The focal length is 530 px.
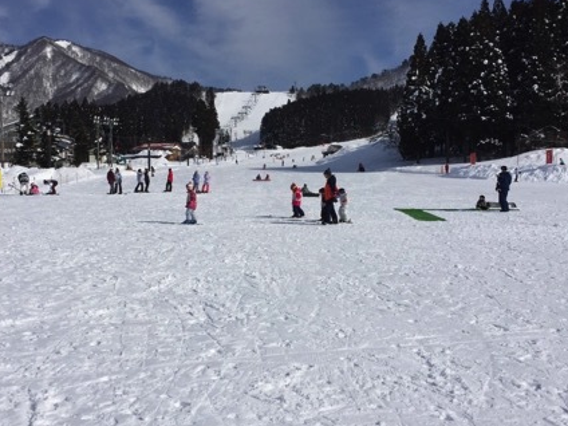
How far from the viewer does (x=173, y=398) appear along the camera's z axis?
4.43 m

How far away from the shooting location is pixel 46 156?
60304 mm

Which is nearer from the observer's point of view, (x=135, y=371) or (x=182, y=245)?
(x=135, y=371)

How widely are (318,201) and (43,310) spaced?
17.3 metres

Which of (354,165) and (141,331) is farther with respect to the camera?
(354,165)

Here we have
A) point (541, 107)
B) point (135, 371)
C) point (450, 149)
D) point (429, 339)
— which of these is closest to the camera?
point (135, 371)

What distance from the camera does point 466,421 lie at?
4.13 m

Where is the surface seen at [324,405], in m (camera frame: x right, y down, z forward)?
(0.33, 1.59, 4.37)

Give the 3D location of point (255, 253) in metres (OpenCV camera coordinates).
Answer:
(-0.62, 0.87, 11.23)

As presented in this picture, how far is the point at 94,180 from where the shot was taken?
42982 mm

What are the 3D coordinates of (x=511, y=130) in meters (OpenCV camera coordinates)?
(20.99, -7.60, 50.32)

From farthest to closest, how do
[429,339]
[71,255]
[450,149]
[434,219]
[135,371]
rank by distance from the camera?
1. [450,149]
2. [434,219]
3. [71,255]
4. [429,339]
5. [135,371]

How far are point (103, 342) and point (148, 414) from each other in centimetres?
188

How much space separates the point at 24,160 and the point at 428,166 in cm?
4326

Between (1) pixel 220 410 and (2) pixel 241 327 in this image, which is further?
(2) pixel 241 327

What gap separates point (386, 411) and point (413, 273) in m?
5.22

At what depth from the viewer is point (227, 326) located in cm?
638

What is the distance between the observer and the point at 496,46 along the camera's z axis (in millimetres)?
51399

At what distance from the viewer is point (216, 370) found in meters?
5.04

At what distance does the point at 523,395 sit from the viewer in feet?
15.0

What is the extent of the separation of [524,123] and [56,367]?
51.5 meters

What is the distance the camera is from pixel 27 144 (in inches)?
2321

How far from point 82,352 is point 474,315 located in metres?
4.74
